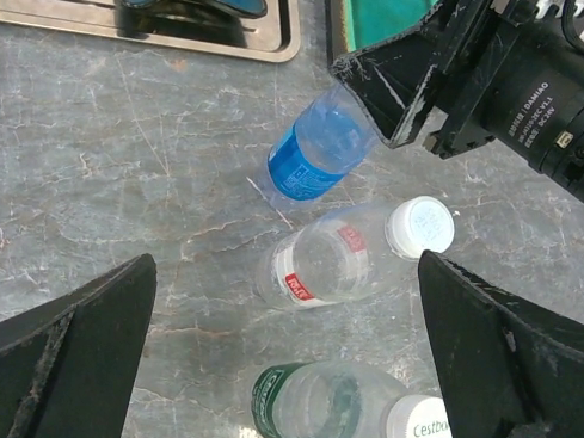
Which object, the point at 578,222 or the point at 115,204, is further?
the point at 578,222

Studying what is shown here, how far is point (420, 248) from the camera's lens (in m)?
0.243

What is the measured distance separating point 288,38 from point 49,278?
1.134 ft

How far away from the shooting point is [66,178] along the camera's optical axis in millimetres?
401

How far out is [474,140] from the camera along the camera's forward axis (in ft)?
0.836

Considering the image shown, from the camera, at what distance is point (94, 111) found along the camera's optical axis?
16.74 inches

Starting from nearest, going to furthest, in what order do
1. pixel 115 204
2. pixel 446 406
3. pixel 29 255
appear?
pixel 446 406 → pixel 29 255 → pixel 115 204

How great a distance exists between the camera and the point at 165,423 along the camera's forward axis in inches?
14.91

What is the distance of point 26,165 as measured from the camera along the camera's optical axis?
1.285 ft

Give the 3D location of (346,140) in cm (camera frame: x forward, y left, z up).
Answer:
(33.1, -3.9, 5.6)

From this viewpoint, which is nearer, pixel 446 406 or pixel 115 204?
pixel 446 406

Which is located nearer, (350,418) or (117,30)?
(350,418)

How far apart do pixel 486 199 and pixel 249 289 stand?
32.3cm

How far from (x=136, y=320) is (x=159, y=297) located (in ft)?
0.923

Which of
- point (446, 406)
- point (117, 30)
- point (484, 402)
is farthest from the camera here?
point (117, 30)

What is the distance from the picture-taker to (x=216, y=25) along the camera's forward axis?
49.3 centimetres

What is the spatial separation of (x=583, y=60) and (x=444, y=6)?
0.221 ft

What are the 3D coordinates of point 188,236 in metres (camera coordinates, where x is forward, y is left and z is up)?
(0.426, 0.094, -0.016)

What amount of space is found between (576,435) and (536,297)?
1.794ft

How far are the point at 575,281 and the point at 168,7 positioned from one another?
583mm

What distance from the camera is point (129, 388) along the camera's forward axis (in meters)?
0.128

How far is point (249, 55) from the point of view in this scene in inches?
19.37

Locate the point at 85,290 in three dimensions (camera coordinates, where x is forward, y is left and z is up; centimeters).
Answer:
(11.3, 5.0, -1.7)
